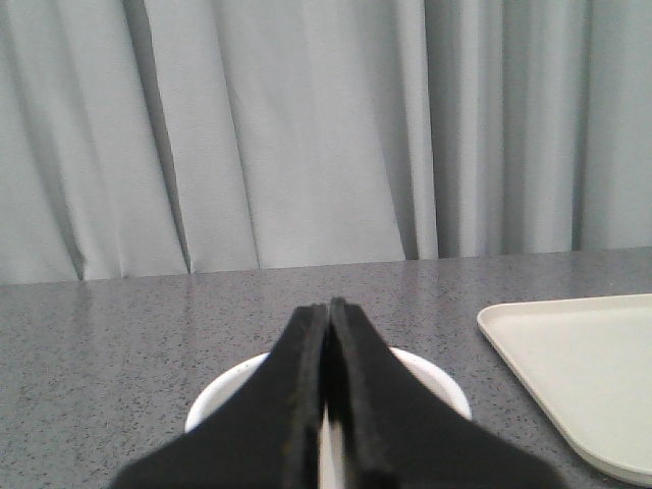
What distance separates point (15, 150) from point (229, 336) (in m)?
0.386

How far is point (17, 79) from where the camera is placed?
23.89 inches

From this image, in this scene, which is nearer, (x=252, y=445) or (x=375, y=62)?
(x=252, y=445)

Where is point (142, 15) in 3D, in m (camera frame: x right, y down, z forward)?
(-0.220, -0.245, 0.599)

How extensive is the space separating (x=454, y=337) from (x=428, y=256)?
0.812ft

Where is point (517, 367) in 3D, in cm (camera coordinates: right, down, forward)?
(12.8, 9.8, 33.9)

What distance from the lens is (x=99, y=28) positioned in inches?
22.77

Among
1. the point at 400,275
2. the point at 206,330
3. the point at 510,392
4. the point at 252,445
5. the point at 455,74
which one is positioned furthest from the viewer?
the point at 455,74

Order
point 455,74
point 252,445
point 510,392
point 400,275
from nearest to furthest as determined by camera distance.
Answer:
1. point 252,445
2. point 510,392
3. point 400,275
4. point 455,74

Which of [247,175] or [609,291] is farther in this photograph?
[247,175]

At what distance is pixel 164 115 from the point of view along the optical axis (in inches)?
23.73

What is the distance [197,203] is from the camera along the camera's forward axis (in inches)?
24.70

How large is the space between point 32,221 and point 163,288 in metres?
0.200

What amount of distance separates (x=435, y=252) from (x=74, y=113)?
1.591ft

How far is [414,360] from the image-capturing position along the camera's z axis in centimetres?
25.9

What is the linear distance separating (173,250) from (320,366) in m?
0.582

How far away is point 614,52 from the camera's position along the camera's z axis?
62.4 cm

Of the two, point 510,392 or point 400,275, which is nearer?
point 510,392

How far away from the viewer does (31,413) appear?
13.60 inches

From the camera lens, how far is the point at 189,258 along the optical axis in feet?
2.144

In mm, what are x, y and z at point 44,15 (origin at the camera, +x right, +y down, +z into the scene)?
(-334, -244, 595)

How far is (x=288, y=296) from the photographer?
53.6 cm

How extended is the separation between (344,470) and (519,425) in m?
0.256
